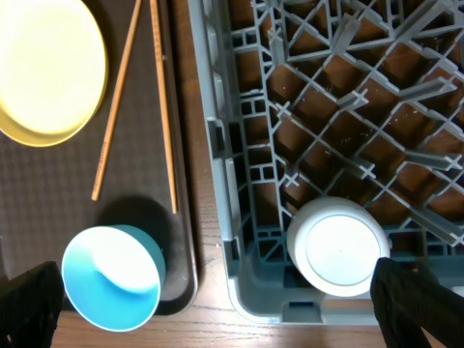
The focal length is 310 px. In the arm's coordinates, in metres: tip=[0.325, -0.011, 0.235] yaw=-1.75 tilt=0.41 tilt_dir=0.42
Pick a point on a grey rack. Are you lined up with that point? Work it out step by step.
Grey rack: at (255, 211)
Spot straight below the gripper: (267, 186)
Offset right in the image ~ -0.011 m
Offset up in the image ~ -0.026 m
Image right, in the arm's axes = (cos(yaw), sin(yaw)) = (cos(-1.75), sin(-1.75)) = (-0.178, -0.984)
Image up, in the arm's axes = (-sin(yaw), cos(yaw)) = (0.984, -0.178)
Move = offset right * image right + offset up * image up = -0.011 * (-0.178, -0.984) + (-0.026) * (0.984, -0.178) = (-0.024, 0.015) m
Goal = tip + move = (0.325, -0.011) + (-0.024, 0.015) = (0.301, 0.004) m
Distance to move = sqrt((-0.024)**2 + 0.015**2) = 0.028 m
Lined up (within 0.02 m)? 0.028 >= 0.02, so no
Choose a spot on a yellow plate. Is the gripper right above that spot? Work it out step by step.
Yellow plate: at (38, 48)
Spot straight below the gripper: (267, 186)
Offset right in the image ~ -0.275 m
Offset up in the image ~ 0.156 m
Image right, in the arm's axes = (cos(yaw), sin(yaw)) = (cos(-1.75), sin(-1.75)) = (-0.178, -0.984)
Image up, in the arm's axes = (-sin(yaw), cos(yaw)) = (0.984, -0.178)
Move = offset right * image right + offset up * image up = -0.275 * (-0.178, -0.984) + 0.156 * (0.984, -0.178) = (0.202, 0.243) m
Goal = tip + move = (0.325, -0.011) + (0.202, 0.243) = (0.527, 0.232) m
Distance to move = sqrt(0.202**2 + 0.243**2) = 0.316 m
Lined up (within 0.02 m)? 0.316 >= 0.02, so no
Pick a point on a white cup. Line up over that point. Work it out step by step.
White cup: at (336, 240)
Spot straight below the gripper: (267, 186)
Offset right in the image ~ 0.052 m
Offset up in the image ~ -0.017 m
Image right, in the arm's axes = (cos(yaw), sin(yaw)) = (cos(-1.75), sin(-1.75)) = (-0.178, -0.984)
Image up, in the arm's axes = (-sin(yaw), cos(yaw)) = (0.984, -0.178)
Move = offset right * image right + offset up * image up = 0.052 * (-0.178, -0.984) + (-0.017) * (0.984, -0.178) = (-0.026, -0.048) m
Goal = tip + move = (0.325, -0.011) + (-0.026, -0.048) = (0.299, -0.059) m
Distance to move = sqrt((-0.026)**2 + (-0.048)**2) = 0.055 m
Lined up already (within 0.02 m)? 0.055 >= 0.02, so no
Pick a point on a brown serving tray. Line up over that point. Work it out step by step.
Brown serving tray: at (34, 182)
Spot straight below the gripper: (267, 186)
Offset right in the image ~ -0.297 m
Offset up in the image ~ -0.007 m
Image right, in the arm's axes = (cos(yaw), sin(yaw)) = (cos(-1.75), sin(-1.75)) = (-0.178, -0.984)
Image up, in the arm's axes = (-sin(yaw), cos(yaw)) = (0.984, -0.178)
Move = offset right * image right + offset up * image up = -0.297 * (-0.178, -0.984) + (-0.007) * (0.984, -0.178) = (0.046, 0.293) m
Goal = tip + move = (0.325, -0.011) + (0.046, 0.293) = (0.371, 0.282) m
Distance to move = sqrt(0.046**2 + 0.293**2) = 0.297 m
Lined up already (within 0.02 m)? 0.297 >= 0.02, so no
